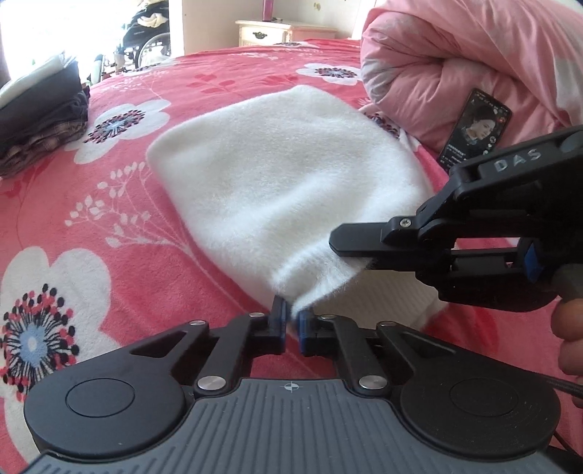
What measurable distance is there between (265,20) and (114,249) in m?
1.78

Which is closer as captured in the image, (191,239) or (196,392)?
(196,392)

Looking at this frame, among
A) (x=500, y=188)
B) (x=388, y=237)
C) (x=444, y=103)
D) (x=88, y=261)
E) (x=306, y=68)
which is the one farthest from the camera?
(x=306, y=68)

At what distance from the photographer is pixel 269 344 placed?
0.313 feet

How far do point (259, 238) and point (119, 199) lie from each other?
22.3cm

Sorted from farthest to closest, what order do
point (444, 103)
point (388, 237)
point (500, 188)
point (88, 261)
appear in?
1. point (444, 103)
2. point (88, 261)
3. point (388, 237)
4. point (500, 188)

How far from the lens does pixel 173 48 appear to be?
5.012 ft

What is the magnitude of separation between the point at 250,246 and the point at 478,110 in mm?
408

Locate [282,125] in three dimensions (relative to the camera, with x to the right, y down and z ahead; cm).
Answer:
(-1.1, -11.9, 26.4)

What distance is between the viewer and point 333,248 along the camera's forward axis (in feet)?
0.49

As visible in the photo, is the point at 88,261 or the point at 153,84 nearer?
the point at 88,261

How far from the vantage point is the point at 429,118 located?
378 mm

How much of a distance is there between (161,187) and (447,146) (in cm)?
42.3

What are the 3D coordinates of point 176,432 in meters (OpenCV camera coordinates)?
(-0.025, 0.040, 0.043)

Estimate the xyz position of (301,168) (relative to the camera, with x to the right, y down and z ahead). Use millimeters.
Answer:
(7, -62, 229)

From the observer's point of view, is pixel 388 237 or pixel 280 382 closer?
pixel 280 382

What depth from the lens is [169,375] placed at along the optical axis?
62 mm

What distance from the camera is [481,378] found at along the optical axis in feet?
0.18

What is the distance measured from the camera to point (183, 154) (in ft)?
0.83

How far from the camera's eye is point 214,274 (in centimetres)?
22.6

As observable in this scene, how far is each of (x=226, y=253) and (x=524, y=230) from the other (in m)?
0.17

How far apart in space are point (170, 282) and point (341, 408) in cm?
20.1

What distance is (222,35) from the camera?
147.6 centimetres
